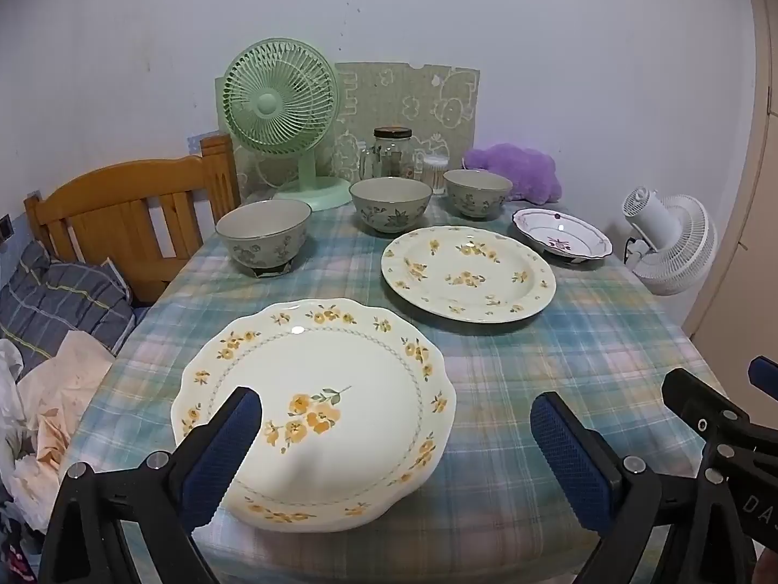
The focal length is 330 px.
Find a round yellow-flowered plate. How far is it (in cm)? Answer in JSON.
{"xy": [468, 272], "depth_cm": 40.9}
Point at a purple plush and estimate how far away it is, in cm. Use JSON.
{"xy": [522, 172], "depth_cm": 62.8}
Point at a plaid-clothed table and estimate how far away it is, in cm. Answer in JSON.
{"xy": [582, 350], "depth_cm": 30.5}
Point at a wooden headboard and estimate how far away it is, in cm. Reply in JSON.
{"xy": [122, 221], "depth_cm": 69.2}
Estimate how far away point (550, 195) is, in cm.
65.2
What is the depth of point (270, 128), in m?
0.455
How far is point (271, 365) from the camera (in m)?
0.270
